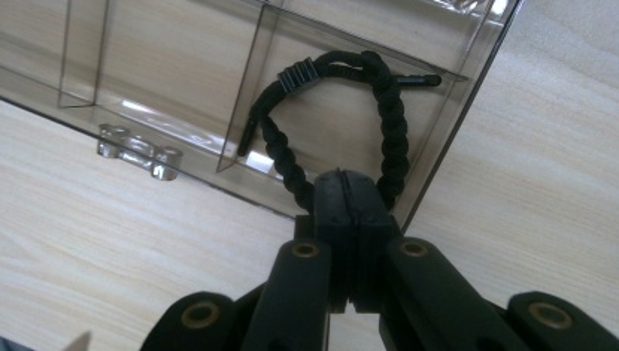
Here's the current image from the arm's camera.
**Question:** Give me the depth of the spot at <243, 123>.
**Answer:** Its depth is about 140 mm.

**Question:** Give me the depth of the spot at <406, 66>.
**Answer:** Its depth is about 124 mm.

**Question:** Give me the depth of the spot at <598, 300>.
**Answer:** Its depth is about 135 mm.

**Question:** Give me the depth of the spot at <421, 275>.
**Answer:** Its depth is about 62 mm.

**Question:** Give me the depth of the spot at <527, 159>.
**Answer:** Its depth is about 126 mm.

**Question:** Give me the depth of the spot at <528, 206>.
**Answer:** Its depth is about 130 mm.

